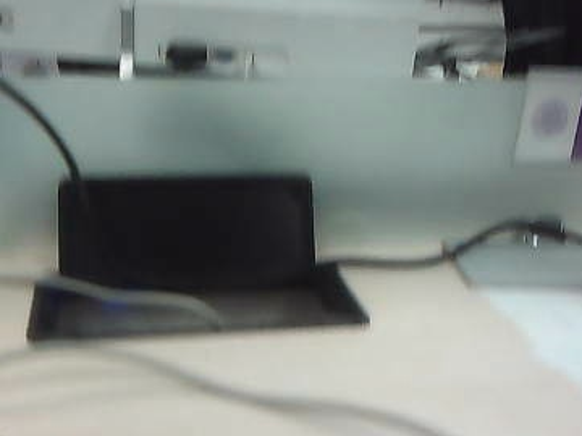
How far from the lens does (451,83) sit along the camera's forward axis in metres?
0.689

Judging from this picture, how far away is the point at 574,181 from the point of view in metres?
0.756

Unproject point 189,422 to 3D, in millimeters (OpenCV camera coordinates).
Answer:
(-63, 127, 459)

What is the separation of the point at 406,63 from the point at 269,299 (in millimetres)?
339

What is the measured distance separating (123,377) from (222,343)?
0.267ft

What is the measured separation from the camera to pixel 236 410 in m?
0.473

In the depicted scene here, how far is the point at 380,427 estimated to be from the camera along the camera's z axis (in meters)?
0.470

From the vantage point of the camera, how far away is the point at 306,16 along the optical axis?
0.775 metres

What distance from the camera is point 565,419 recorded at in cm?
49.4

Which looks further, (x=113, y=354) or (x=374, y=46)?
(x=374, y=46)

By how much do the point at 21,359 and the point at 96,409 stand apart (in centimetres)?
8.2

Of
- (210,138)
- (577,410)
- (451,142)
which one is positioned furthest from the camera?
(451,142)

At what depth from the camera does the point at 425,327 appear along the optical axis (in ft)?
1.942

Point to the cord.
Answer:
[364,412]

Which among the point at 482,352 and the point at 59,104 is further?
the point at 59,104

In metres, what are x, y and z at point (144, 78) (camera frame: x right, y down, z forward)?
(-0.127, -0.122, 0.629)

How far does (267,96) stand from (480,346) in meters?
0.278

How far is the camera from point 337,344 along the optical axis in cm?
55.6
